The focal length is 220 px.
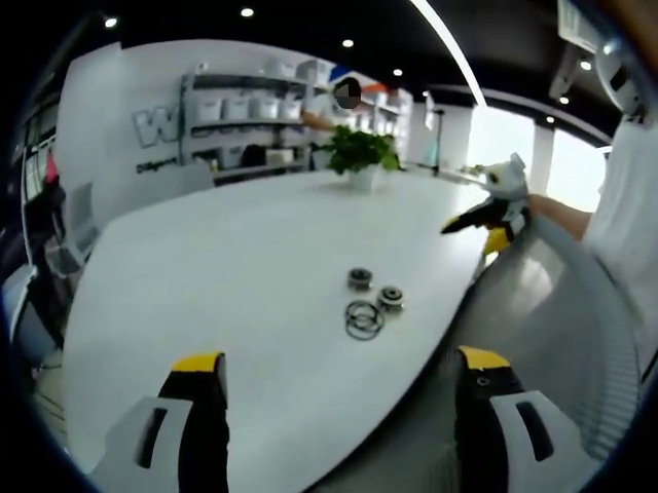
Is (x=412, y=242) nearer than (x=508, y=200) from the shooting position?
No

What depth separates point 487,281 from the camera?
1.056 ft

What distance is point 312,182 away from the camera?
1102mm

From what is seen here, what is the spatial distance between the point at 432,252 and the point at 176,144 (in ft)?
8.68

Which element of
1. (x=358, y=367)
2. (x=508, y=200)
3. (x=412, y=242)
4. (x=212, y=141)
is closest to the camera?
(x=358, y=367)

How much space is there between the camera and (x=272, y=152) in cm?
238.4

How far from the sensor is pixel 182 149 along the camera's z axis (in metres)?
1.82

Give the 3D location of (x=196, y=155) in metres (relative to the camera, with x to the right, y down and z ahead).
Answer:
(-1.640, -1.135, 2.018)

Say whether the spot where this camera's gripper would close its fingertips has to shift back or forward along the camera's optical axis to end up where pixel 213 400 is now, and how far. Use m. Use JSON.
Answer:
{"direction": "back", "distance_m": 0.059}

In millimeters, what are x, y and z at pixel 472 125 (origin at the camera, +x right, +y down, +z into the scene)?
(3177, -2932, 3726)

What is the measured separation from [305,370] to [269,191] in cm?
83.4

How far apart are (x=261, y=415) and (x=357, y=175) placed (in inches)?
37.79

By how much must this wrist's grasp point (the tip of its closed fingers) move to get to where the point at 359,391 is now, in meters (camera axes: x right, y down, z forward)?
(0.020, 0.084, 0.073)

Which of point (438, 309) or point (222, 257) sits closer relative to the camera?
point (438, 309)

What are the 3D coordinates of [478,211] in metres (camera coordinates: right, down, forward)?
(0.254, -0.072, 0.325)

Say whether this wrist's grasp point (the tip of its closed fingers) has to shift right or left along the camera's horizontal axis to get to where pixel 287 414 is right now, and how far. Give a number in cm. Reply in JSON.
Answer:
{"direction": "left", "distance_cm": 4.9}

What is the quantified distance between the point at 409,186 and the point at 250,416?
4.193ft

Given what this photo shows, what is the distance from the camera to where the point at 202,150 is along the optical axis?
6.667 feet

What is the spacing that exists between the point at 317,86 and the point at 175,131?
177.9 centimetres

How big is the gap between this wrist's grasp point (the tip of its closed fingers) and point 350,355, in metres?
0.13

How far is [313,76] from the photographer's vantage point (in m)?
2.05

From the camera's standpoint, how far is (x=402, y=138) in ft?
13.91

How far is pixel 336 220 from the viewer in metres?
0.61

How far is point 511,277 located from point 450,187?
1363mm

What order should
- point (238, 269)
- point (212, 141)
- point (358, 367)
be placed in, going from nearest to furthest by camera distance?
point (358, 367), point (238, 269), point (212, 141)

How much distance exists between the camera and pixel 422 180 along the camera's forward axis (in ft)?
4.88

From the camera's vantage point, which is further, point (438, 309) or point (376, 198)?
point (376, 198)
